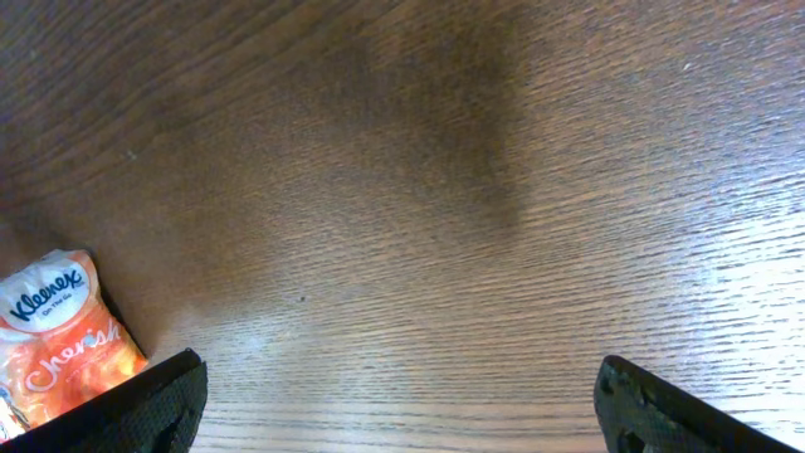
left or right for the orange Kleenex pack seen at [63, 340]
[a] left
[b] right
[a]
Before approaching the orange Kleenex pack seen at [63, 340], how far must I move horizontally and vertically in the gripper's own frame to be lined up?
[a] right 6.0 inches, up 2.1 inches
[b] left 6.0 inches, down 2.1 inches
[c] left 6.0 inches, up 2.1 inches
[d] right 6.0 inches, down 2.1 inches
[b]
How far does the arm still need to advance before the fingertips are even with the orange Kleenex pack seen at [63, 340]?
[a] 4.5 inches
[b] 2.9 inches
[b]
